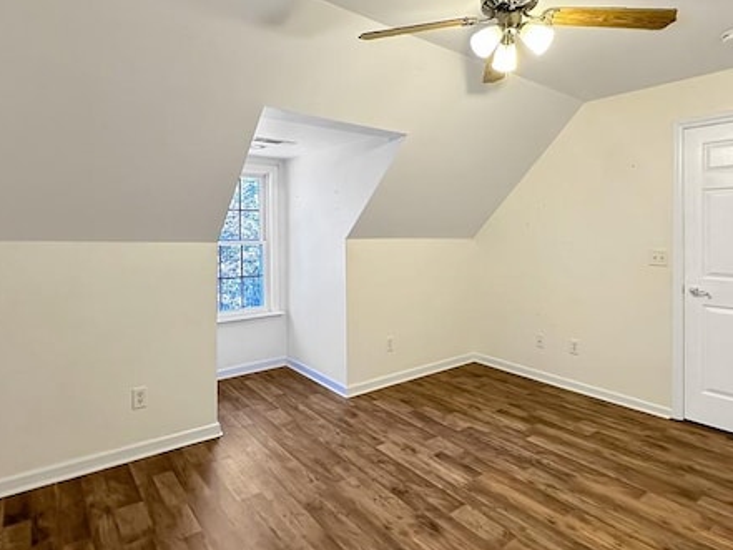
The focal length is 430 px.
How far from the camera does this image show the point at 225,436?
9.95 ft

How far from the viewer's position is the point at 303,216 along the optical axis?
4259 millimetres

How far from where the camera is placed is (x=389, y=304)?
3.90m

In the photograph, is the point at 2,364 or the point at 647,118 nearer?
the point at 2,364

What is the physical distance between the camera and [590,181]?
343 centimetres

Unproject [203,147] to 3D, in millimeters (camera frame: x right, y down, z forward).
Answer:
(-893, -715, 2419)

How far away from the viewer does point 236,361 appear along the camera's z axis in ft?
14.2

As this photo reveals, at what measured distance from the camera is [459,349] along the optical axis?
4.46m

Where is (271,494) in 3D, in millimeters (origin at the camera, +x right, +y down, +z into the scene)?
(-487, 1147, 2331)

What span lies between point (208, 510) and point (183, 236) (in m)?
1.61

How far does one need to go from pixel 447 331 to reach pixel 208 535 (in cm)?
285

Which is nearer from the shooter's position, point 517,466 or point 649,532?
point 649,532

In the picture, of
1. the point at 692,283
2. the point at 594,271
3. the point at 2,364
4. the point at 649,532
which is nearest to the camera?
the point at 649,532

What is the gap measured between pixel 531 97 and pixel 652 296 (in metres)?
1.74

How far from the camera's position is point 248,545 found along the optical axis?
6.42ft

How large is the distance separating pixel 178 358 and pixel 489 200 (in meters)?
2.94

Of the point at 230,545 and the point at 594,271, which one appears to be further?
the point at 594,271

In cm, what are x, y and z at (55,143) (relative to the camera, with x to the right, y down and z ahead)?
(-146, -62, 209)

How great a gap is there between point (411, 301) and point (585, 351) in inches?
61.5

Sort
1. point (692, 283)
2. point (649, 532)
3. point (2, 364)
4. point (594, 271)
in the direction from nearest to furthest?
point (649, 532) < point (2, 364) < point (692, 283) < point (594, 271)

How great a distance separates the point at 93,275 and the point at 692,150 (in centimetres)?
396

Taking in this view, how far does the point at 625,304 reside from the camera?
330 centimetres

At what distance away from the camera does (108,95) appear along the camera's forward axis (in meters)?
2.00
